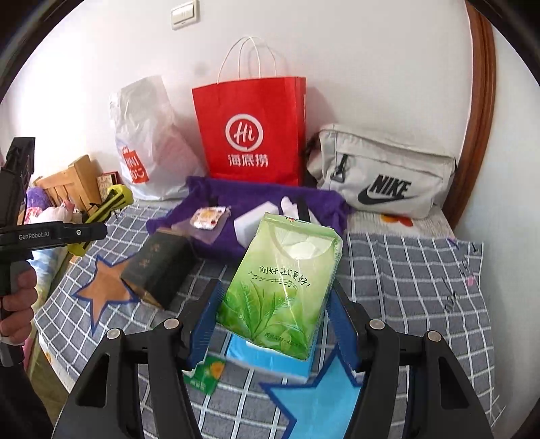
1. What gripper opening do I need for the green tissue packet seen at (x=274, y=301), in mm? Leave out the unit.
48
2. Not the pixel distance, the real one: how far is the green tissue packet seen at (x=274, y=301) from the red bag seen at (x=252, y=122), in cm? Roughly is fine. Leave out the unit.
39
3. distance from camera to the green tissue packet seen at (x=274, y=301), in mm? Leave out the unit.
98
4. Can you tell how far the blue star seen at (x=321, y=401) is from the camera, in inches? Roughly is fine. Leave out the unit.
7
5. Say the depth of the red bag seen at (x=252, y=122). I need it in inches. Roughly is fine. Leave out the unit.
15
